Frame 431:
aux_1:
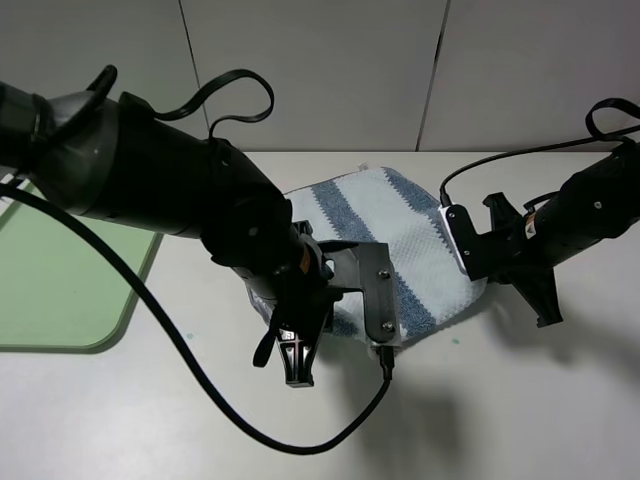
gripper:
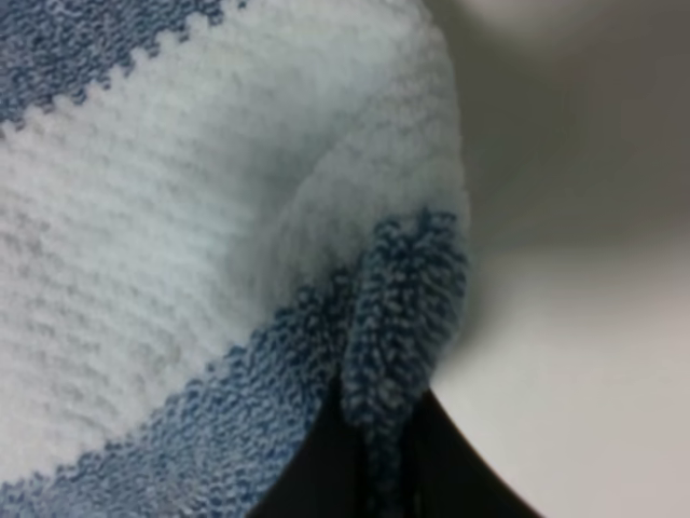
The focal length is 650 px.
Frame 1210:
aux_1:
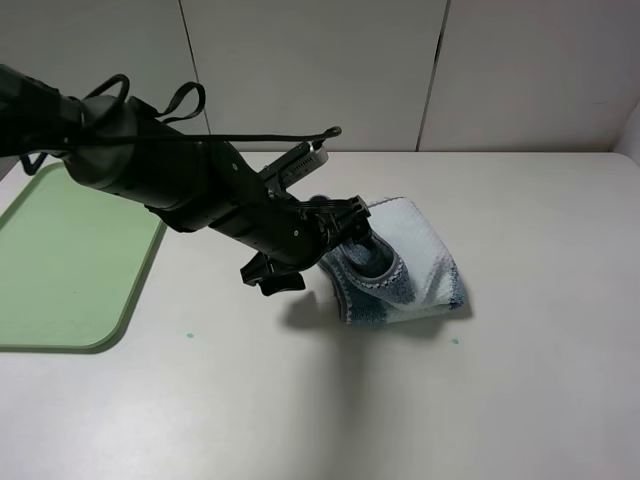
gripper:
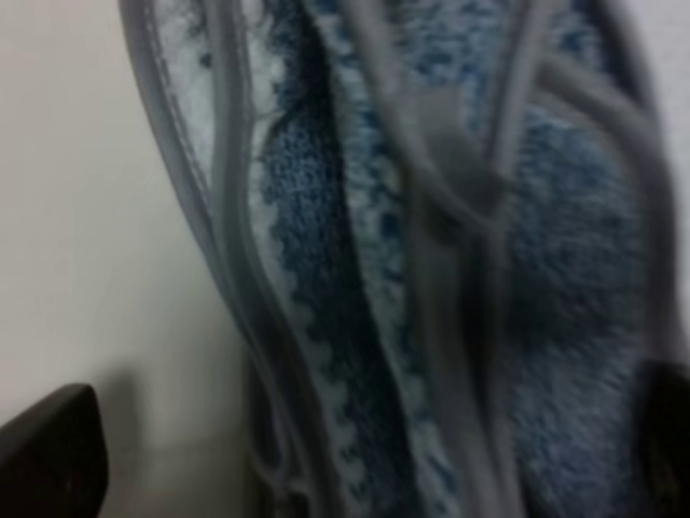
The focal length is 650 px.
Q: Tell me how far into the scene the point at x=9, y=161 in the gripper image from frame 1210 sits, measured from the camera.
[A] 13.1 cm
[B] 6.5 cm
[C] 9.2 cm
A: A
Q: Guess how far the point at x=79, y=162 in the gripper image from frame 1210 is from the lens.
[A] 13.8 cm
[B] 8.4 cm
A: A
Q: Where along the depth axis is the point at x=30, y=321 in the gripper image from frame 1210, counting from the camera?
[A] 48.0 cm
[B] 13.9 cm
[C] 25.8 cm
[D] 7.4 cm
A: B
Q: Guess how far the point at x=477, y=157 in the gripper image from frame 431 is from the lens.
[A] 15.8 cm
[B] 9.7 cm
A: A
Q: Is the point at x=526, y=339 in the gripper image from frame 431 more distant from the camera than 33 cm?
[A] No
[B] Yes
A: A
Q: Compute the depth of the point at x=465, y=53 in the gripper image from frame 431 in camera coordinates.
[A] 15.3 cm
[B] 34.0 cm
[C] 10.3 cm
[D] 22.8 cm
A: A
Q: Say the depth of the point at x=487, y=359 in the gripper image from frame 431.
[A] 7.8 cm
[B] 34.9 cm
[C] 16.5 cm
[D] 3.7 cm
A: C
